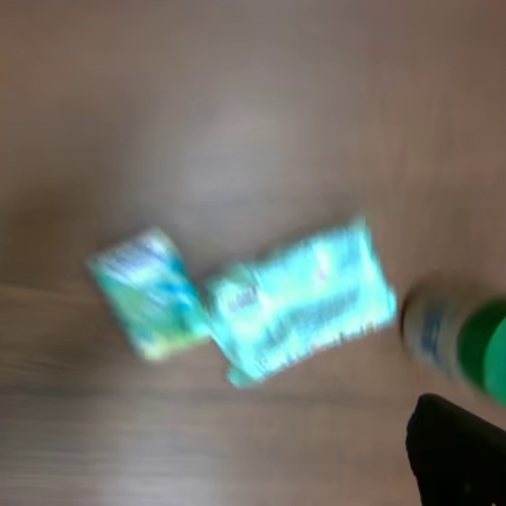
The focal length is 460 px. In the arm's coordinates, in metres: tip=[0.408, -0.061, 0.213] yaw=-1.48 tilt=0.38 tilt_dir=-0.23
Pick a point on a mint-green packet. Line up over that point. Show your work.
Mint-green packet: at (137, 269)
Spot straight below the gripper: (146, 280)
Gap right in the image ≈ -0.005 m
Gap up in the image ≈ 0.008 m
Image right, in the arm's axes = (cos(yaw), sin(yaw)) = (cos(-1.48), sin(-1.48)) = (0.091, -0.996)
Image up, in the arm's axes = (-sin(yaw), cos(yaw)) = (0.996, 0.091)
Move = gap right × image right + gap up × image up = -0.005 × (0.091, -0.996) + 0.008 × (0.996, 0.091) = (0.008, 0.006) m
Target = tip + move = (0.408, -0.061) + (0.008, 0.006) = (0.416, -0.055) m
Length of the move = √(0.008² + 0.006²) = 0.010 m
Lined up already (within 0.02 m)? 0.010 < 0.02, so yes
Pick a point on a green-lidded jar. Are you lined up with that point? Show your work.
Green-lidded jar: at (505, 342)
Spot straight below the gripper: (146, 280)
Gap right in the image ≈ 0.202 m
Gap up in the image ≈ -0.027 m
Image right, in the arm's axes = (cos(yaw), sin(yaw)) = (cos(-1.48), sin(-1.48)) = (0.091, -0.996)
Image up, in the arm's axes = (-sin(yaw), cos(yaw)) = (0.996, 0.091)
Move = gap right × image right + gap up × image up = 0.202 × (0.091, -0.996) + (-0.027) × (0.996, 0.091) = (-0.009, -0.204) m
Target = tip + move = (0.408, -0.061) + (-0.009, -0.204) = (0.399, -0.265) m
Length of the move = √((-0.009)² + (-0.204)²) = 0.204 m
Lined up (within 0.02 m)? 0.204 ≥ 0.02, so no
